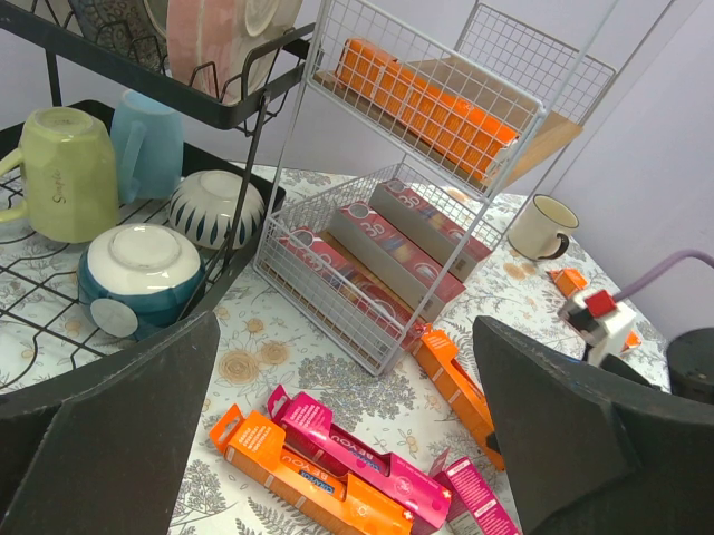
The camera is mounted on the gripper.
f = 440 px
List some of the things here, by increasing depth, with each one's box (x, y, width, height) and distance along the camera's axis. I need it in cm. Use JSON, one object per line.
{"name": "black dish rack", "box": [0, 0, 315, 401], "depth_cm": 27.5}
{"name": "pink plate", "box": [167, 0, 135, 104], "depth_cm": 29.1}
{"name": "white wire rack", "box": [307, 0, 239, 196], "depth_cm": 33.1}
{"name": "orange box", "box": [336, 38, 182, 143], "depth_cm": 33.2}
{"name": "orange box", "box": [210, 406, 203, 129], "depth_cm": 34.9}
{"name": "teal and white bowl", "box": [78, 224, 126, 116], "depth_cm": 36.2}
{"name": "pink box", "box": [430, 449, 91, 86], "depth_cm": 36.9}
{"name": "pink box", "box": [268, 386, 183, 149], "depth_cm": 37.1}
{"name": "green mug", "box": [0, 107, 119, 136], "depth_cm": 38.0}
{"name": "white wire rack", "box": [255, 164, 247, 210], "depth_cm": 46.0}
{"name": "blue mug", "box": [110, 90, 74, 114], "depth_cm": 46.9}
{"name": "teal and white bowl", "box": [170, 171, 94, 79], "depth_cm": 47.5}
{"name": "orange box", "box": [414, 328, 90, 142], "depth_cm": 48.9}
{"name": "pink box", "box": [279, 226, 145, 123], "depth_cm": 51.8}
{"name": "pink box", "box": [328, 203, 137, 118], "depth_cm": 54.4}
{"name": "pink box", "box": [369, 179, 123, 103], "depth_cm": 64.5}
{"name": "beige mug", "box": [508, 195, 71, 66], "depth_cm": 73.0}

